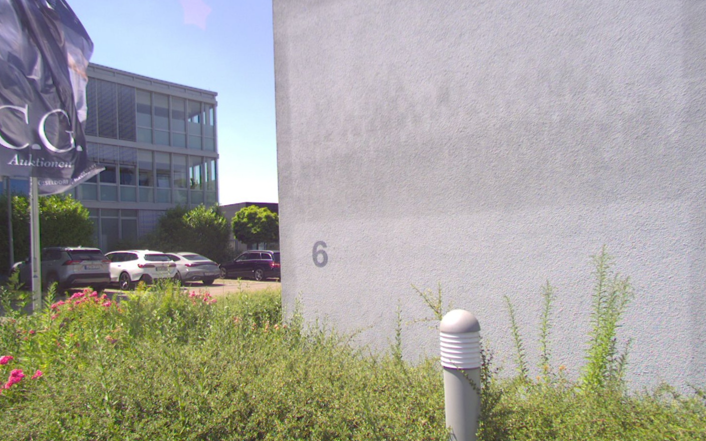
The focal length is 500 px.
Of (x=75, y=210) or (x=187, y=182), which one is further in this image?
(x=187, y=182)

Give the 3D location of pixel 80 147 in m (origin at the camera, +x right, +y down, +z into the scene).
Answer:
(-3.16, -0.82, 5.56)

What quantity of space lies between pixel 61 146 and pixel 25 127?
1.40 ft

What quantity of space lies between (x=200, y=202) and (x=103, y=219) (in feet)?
22.1

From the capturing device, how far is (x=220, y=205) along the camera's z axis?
29469mm

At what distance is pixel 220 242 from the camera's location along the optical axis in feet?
94.9

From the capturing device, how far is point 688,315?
5261 millimetres

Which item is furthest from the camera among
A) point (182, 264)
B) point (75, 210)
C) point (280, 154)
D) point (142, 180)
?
point (142, 180)

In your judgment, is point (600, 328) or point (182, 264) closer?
point (600, 328)

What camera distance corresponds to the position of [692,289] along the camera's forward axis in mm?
5262

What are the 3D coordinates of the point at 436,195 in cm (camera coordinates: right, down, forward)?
(108, -32, 666)

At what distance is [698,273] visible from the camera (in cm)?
526

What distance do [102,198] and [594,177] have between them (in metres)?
27.8

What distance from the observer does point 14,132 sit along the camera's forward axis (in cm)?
535

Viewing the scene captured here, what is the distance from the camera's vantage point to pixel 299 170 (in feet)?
25.7

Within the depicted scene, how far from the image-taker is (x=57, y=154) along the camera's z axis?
5.57 metres

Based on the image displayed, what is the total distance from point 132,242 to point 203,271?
7557 millimetres

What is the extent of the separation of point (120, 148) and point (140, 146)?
52.5 inches

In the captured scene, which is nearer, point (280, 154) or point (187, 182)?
point (280, 154)

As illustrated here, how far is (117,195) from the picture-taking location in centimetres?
2817

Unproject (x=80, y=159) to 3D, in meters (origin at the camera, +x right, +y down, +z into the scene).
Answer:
(-3.18, -0.69, 5.59)

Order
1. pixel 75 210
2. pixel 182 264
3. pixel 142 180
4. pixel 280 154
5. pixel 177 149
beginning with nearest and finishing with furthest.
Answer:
1. pixel 280 154
2. pixel 182 264
3. pixel 75 210
4. pixel 177 149
5. pixel 142 180

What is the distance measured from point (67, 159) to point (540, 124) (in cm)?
549
